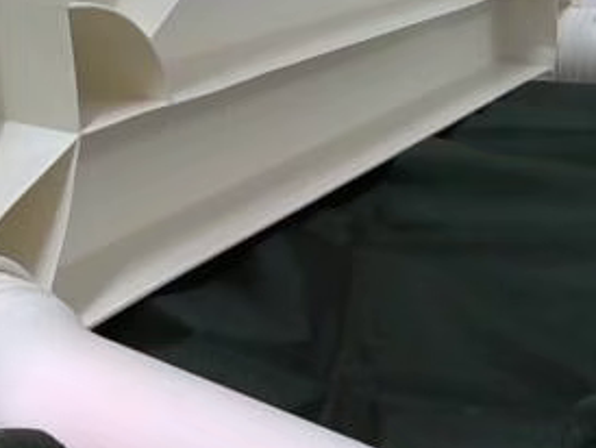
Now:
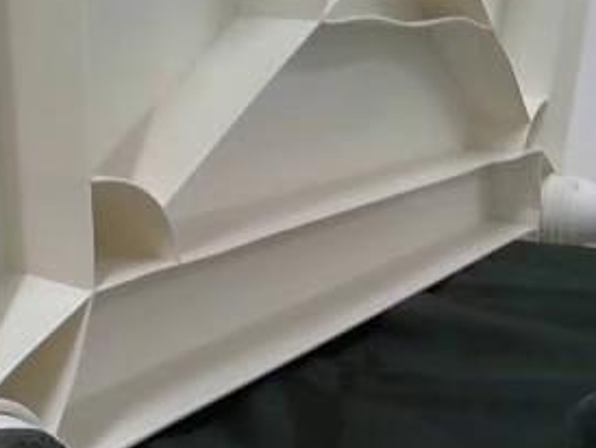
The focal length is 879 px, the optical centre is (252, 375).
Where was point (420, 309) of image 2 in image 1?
[430, 154]
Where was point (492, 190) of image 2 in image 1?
[505, 25]
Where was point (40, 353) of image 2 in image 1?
[26, 203]
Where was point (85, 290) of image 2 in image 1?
[71, 133]
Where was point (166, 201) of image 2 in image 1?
[153, 31]
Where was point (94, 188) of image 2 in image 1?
[73, 18]
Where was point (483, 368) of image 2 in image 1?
[499, 212]
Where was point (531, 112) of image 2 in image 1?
out of view
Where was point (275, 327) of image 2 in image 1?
[278, 175]
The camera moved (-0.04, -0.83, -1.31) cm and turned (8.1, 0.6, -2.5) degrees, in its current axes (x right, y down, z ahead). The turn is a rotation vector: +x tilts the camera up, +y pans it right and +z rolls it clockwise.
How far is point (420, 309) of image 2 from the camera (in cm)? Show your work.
Match in image 1: (430, 154)
Lens distortion: small
Corrected for the turn = (430, 154) rotated by (-8.1, -0.6, 2.5) degrees = (423, 290)
Parallax in y = 290 - 309 = -19 px
Pixels from centre = 290 - 375 = -85 px
Depth = (focal length * move down - pixels from centre * move ahead) / parallax = (879 * (-0.83) - (-85) * (-1.31)) / (-19) = (-729.57 - 111.35) / (-19) = -840.92 / (-19) = 44.3 cm
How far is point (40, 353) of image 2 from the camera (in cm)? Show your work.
Match in image 1: (26, 203)
Lens distortion: small
Corrected for the turn = (26, 203) rotated by (-8.1, -0.6, 2.5) degrees = (25, 319)
Parallax in y = 319 - 353 = -34 px
Pixels from centre = 319 - 375 = -56 px
Depth = (focal length * move down - pixels from centre * move ahead) / parallax = (879 * (-0.83) - (-56) * (-1.31)) / (-34) = (-729.57 - 73.36) / (-34) = -802.93 / (-34) = 23.6 cm
